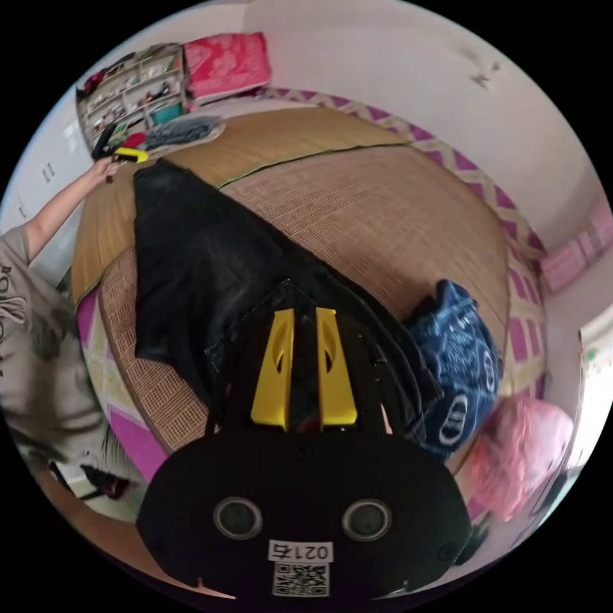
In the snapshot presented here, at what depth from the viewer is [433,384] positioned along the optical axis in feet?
0.889

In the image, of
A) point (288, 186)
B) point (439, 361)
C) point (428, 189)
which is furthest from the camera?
point (428, 189)

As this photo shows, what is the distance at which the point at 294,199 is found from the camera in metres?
0.456

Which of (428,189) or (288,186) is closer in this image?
(288,186)

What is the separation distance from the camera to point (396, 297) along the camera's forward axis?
390 mm

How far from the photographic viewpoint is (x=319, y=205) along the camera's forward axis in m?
0.462

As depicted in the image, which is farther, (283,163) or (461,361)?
(283,163)

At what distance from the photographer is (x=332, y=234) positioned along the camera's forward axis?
0.426 meters

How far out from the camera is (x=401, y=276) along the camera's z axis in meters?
0.418

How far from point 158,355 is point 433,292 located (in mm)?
655

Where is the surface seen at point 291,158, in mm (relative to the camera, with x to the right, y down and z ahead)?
(-71, -613, 569)

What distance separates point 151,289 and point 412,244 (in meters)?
0.704

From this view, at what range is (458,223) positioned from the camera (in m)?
0.622

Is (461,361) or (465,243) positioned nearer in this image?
(461,361)

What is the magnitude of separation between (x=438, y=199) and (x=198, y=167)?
109.0cm

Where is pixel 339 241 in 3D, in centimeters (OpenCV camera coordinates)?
(7.3, -17.5, 42.2)

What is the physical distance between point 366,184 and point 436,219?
32.2cm

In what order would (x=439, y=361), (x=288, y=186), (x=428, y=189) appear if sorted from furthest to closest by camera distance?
(x=428, y=189), (x=288, y=186), (x=439, y=361)

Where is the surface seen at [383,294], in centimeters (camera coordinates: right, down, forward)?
(16.5, -4.0, 38.5)

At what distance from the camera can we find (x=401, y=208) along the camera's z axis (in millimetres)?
546

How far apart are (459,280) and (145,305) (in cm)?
88.0

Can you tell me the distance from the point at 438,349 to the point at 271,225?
452mm

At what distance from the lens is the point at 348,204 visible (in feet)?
1.608
